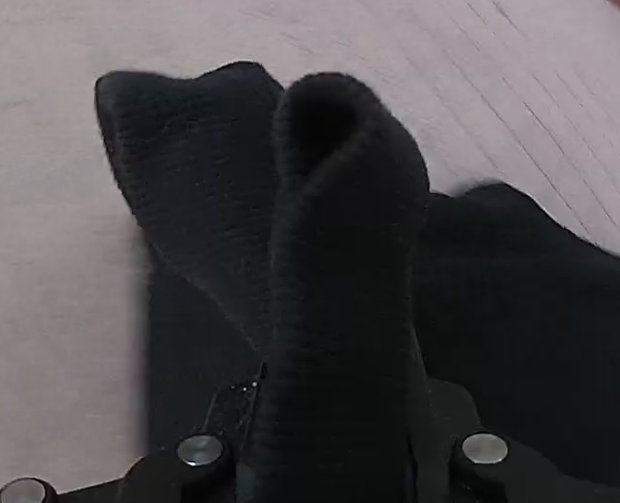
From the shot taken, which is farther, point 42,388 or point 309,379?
point 42,388

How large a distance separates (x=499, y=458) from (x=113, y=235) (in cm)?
14.3

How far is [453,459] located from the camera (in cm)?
8.4

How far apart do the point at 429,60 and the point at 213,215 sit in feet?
0.765

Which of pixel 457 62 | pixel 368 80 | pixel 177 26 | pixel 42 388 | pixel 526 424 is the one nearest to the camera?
pixel 42 388

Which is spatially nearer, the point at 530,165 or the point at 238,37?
the point at 238,37

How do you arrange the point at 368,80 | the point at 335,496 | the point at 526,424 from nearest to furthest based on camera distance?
1. the point at 335,496
2. the point at 526,424
3. the point at 368,80

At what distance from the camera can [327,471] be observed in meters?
0.083

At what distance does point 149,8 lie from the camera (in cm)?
23.4

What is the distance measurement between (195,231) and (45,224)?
0.077 meters

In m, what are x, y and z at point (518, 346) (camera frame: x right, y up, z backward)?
(0.082, -0.039, -0.221)

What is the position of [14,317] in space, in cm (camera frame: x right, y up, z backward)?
(-8.7, -2.2, -15.7)

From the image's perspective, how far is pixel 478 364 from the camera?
0.207 meters

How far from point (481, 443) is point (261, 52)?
21.2 centimetres

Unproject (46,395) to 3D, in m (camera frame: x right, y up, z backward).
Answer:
(-0.075, -0.043, -0.152)

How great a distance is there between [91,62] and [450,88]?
0.194 m

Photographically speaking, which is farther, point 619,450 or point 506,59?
point 506,59

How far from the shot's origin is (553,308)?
9.32 inches

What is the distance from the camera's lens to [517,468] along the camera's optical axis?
0.260ft

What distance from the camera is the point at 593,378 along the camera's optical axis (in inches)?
9.34

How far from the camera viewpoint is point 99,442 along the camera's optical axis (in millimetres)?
154

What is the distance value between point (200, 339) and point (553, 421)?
144 millimetres

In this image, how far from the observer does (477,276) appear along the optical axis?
0.220 metres
